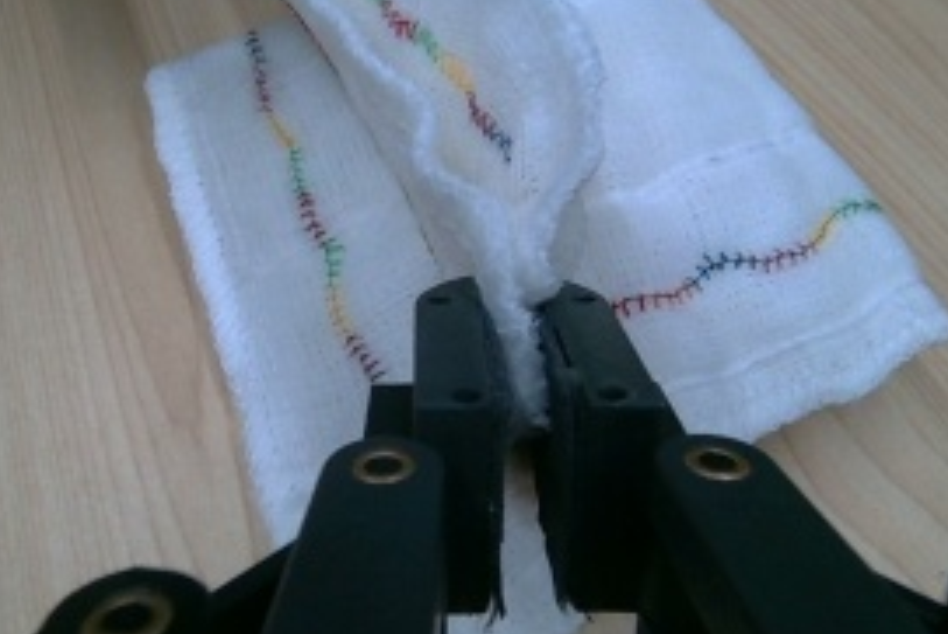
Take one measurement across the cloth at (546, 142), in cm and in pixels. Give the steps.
Actual span ≈ 13.7 cm
Edges: (181, 222), (786, 91)
Apparent span = √((786 − 181)² + (222 − 91)²) = 619 px
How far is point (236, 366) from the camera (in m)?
0.152
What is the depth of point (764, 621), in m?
0.051
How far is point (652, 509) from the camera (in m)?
0.070
